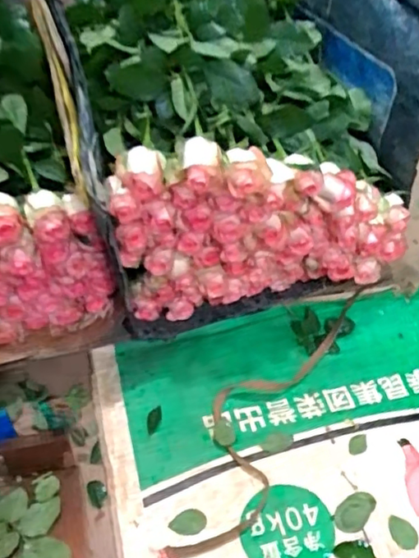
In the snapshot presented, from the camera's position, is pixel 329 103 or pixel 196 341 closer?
pixel 329 103

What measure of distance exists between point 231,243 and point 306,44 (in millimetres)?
343

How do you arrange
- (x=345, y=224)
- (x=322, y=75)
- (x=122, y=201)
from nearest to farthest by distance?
1. (x=122, y=201)
2. (x=345, y=224)
3. (x=322, y=75)

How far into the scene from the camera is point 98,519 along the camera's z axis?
68.1 centimetres

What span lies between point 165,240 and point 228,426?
0.268 meters

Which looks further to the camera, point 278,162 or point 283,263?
point 283,263

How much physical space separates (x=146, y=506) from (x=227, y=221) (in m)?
0.347

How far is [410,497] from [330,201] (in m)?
0.378

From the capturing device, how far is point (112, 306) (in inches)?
30.09

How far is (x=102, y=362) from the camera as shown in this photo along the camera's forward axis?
0.821 meters

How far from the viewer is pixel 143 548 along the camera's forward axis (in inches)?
25.66

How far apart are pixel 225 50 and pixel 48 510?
0.584 meters

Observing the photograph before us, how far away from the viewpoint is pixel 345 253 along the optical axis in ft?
2.489

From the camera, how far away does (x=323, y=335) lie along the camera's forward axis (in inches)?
34.12

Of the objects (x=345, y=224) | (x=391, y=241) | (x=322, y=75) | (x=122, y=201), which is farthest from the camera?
(x=322, y=75)

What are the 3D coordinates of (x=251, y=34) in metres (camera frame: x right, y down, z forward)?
(0.058, -0.329, 0.813)

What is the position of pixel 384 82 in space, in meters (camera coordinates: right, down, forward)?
(0.237, -0.264, 0.794)

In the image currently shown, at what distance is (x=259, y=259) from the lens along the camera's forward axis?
2.366 feet

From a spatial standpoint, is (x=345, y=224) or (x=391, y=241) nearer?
(x=345, y=224)

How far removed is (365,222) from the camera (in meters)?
0.726

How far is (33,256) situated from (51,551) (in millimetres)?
316

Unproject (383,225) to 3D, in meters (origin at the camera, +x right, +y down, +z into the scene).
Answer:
(0.222, -0.069, 0.743)

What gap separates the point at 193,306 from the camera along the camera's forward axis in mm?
772
